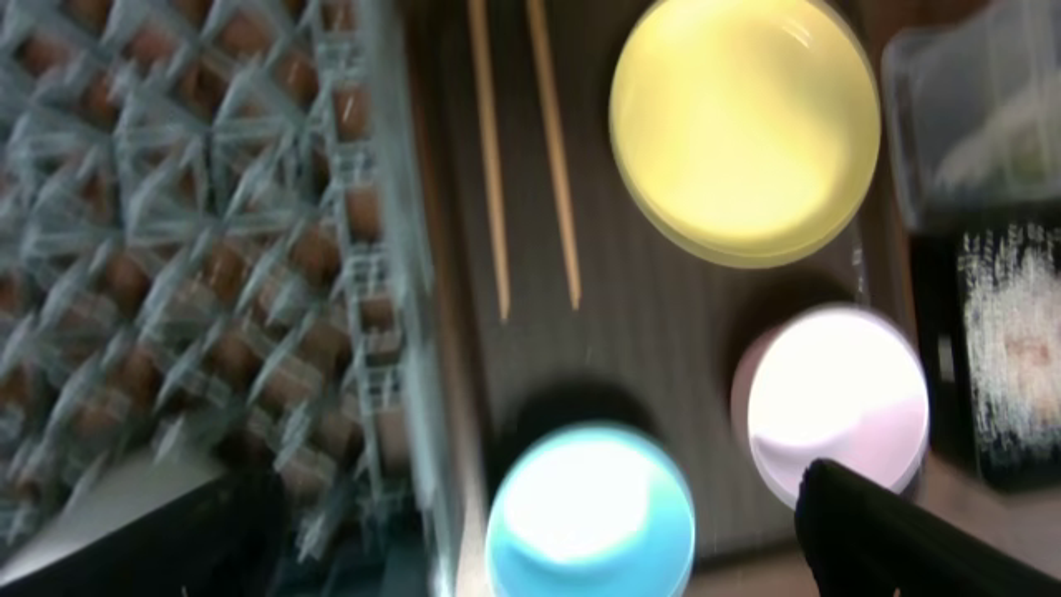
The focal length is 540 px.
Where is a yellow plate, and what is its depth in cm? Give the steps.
Location: (746, 115)
Opposite edges: (612, 133), (879, 133)
Size in pixels = 879 - 612 = 267 px
Physical size ≈ 18.1 cm
Depth = focal length * physical size / size in pixels = 540 * 18.1 / 267 = 36.6 cm
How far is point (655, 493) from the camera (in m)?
0.324
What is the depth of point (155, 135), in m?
0.302
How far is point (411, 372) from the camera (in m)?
0.238
